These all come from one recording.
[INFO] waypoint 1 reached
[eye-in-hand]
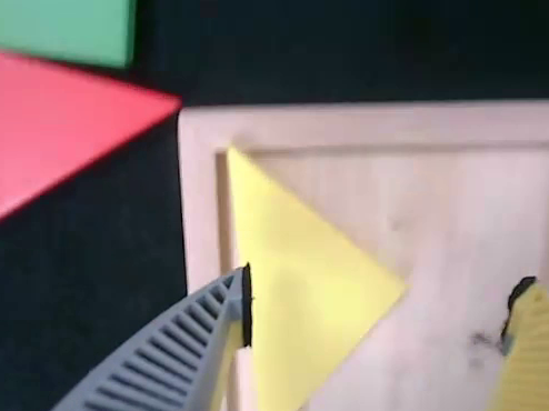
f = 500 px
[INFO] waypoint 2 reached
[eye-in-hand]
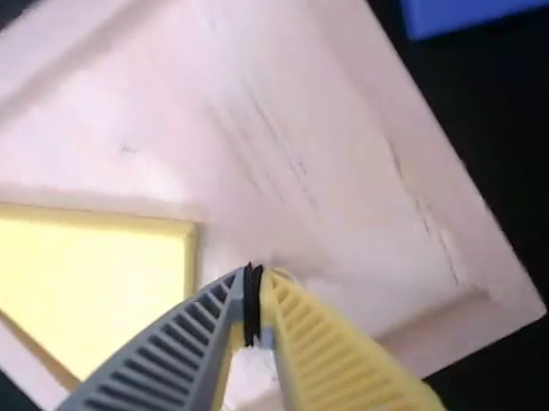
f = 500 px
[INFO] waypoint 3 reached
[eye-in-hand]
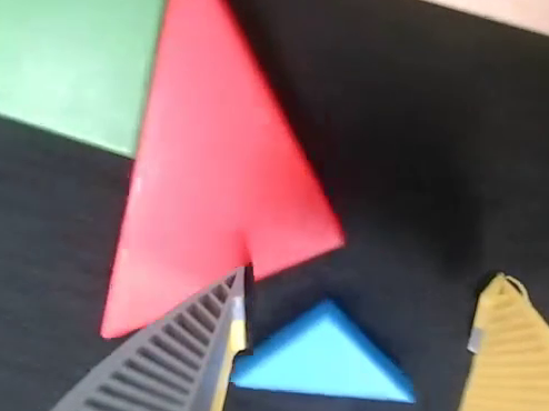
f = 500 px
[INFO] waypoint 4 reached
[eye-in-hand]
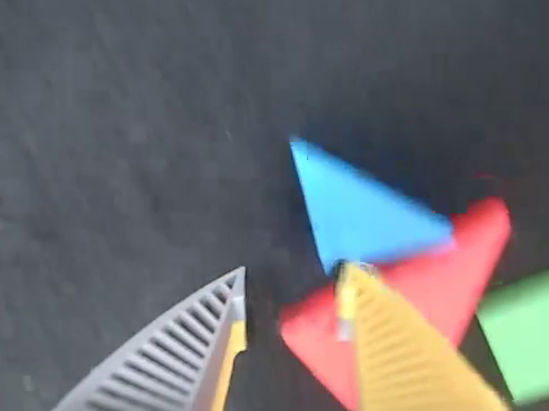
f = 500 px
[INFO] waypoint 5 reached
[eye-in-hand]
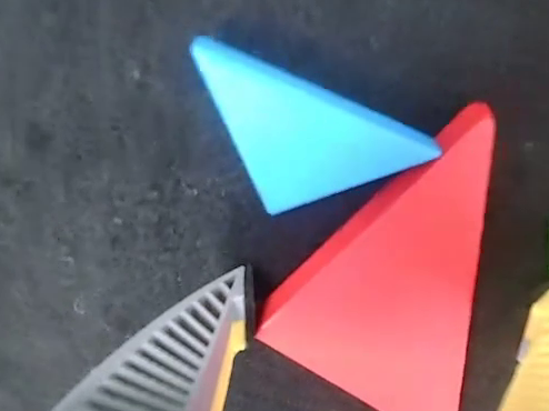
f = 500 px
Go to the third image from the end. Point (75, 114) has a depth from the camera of 11.2 centimeters.
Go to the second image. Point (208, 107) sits 11.8 centimeters from the camera.
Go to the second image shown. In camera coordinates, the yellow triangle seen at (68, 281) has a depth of 12.9 centimeters.
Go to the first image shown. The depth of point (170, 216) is 14.6 centimeters.
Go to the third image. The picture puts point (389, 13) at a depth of 10.3 centimeters.
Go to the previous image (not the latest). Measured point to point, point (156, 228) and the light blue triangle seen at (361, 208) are 5.1 centimeters apart.
